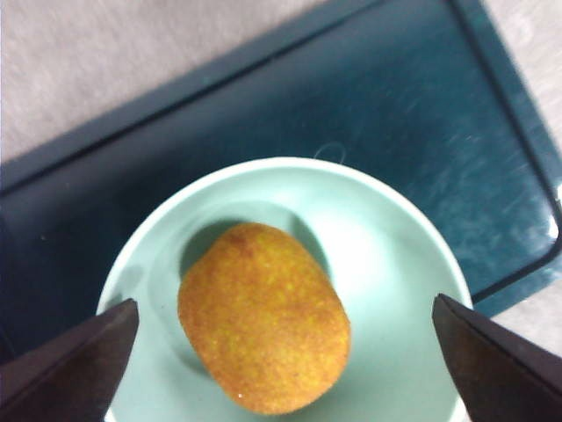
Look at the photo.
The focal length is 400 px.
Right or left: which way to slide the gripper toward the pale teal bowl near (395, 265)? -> Easy: right.
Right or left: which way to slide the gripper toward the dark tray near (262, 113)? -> Easy: left.
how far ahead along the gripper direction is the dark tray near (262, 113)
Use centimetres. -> About 9.0 centimetres along the axis.
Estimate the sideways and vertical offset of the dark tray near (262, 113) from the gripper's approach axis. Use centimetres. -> Move 1.3 centimetres left and 4.8 centimetres up.
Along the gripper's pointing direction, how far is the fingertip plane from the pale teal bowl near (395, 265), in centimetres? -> About 4.2 centimetres along the axis.
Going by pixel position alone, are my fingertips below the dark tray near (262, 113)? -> Yes.
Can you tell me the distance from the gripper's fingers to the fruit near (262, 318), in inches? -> Close to 0.9 inches.
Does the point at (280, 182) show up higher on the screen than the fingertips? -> Yes.
